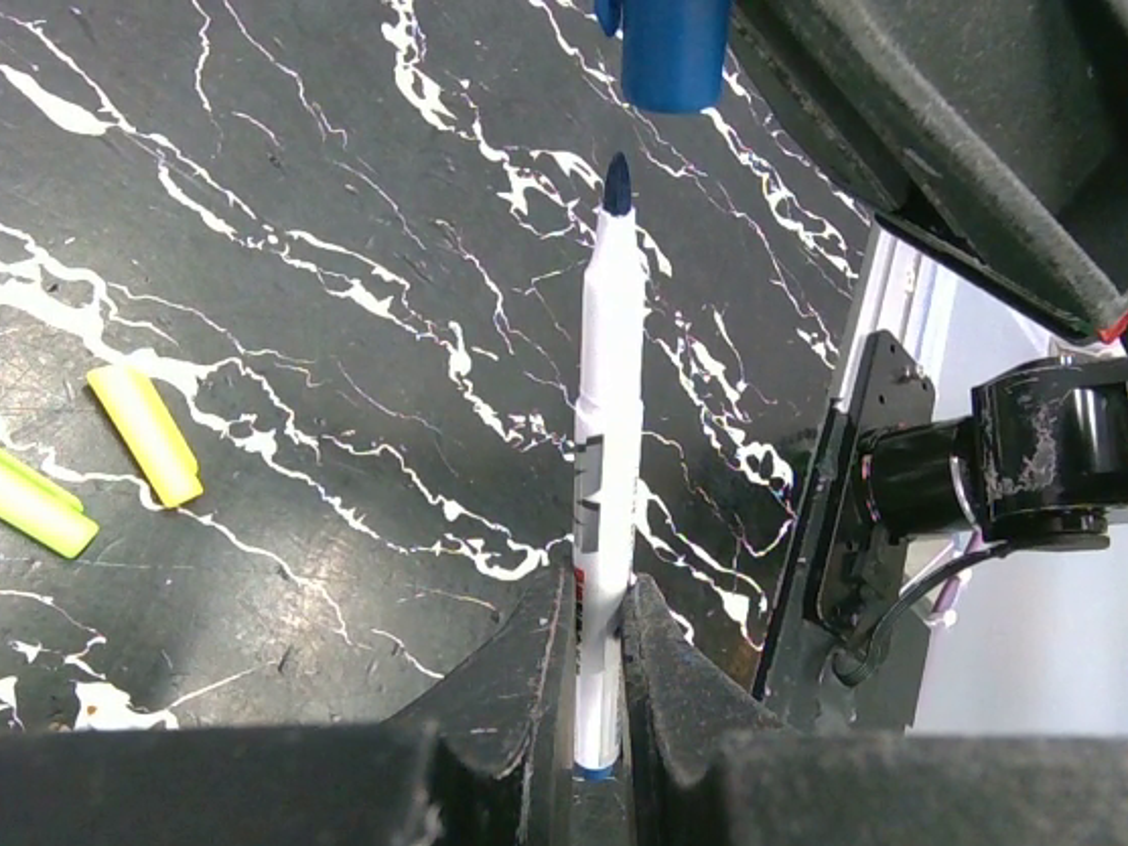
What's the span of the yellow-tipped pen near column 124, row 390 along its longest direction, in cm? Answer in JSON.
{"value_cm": 4.2}

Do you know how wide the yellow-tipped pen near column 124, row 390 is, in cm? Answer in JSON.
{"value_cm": 1.3}

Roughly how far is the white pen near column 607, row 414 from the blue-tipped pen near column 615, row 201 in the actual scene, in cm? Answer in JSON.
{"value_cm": 2.9}

